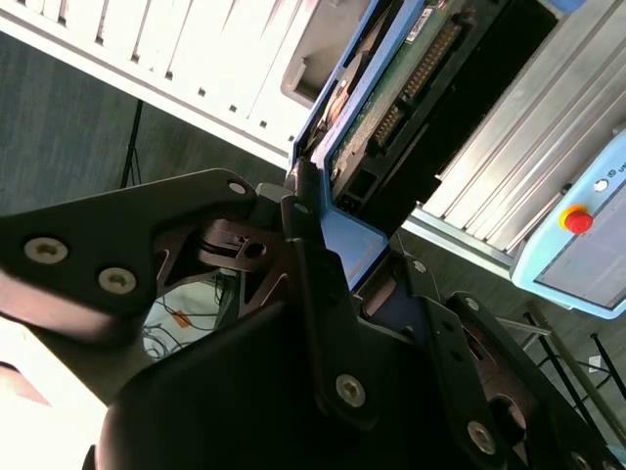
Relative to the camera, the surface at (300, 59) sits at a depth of 17 in.
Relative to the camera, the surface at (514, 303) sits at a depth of 68 in.
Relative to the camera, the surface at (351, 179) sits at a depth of 5 in.
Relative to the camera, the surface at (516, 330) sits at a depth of 65 in.
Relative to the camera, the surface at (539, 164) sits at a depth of 20 in.
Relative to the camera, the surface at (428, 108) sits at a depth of 5 in.
